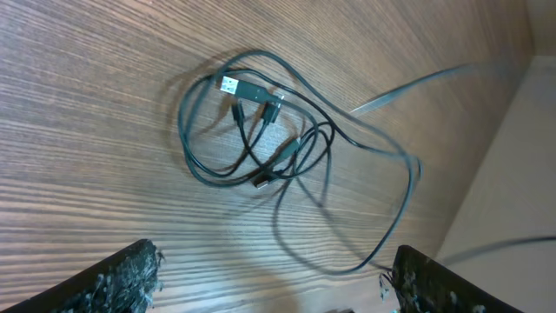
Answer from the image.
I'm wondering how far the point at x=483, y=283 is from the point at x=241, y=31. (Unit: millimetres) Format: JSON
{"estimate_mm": 879}

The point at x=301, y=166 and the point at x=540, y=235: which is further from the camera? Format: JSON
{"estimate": "point at x=540, y=235"}

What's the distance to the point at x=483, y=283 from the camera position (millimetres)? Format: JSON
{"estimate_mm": 737}

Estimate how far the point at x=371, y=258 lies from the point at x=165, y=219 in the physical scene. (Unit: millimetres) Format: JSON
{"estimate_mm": 437}

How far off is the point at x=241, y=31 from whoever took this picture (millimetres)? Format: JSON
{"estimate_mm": 236}

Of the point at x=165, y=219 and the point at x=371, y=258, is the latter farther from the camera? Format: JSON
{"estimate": true}

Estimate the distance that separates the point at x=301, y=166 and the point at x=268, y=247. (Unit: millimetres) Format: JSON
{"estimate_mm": 110}

